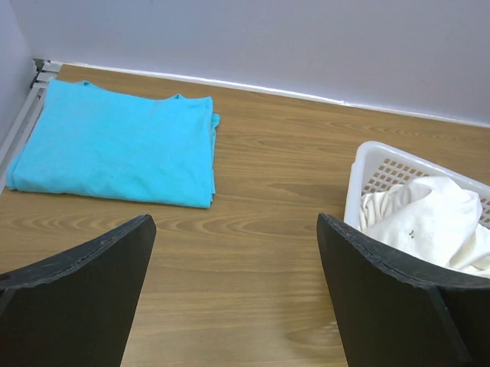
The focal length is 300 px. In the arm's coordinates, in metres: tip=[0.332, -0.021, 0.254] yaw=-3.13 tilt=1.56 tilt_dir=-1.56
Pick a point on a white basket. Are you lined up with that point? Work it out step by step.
White basket: pixel (381, 166)
Spot straight below the gripper: (195, 332)
Error right in the image ≈ 0.249 m
Error up in the image ≈ 0.222 m
Image right, in the arm's axes = (cos(yaw), sin(yaw)) = (cos(-3.13), sin(-3.13)) = (-1.000, -0.012)
Image up, in the arm's axes = (-sin(yaw), cos(yaw)) = (0.012, -1.000)
Move = error right × image right + error up × image up = 0.249 × (-1.000, -0.012) + 0.222 × (0.012, -1.000) = (-0.246, -0.225) m
Target = tip + move = (0.332, -0.021) + (-0.246, -0.225) = (0.086, -0.246) m
Length of the move = √((-0.246)² + (-0.225)²) = 0.333 m
Lined up (within 0.02 m)? 0.333 ≥ 0.02, so no
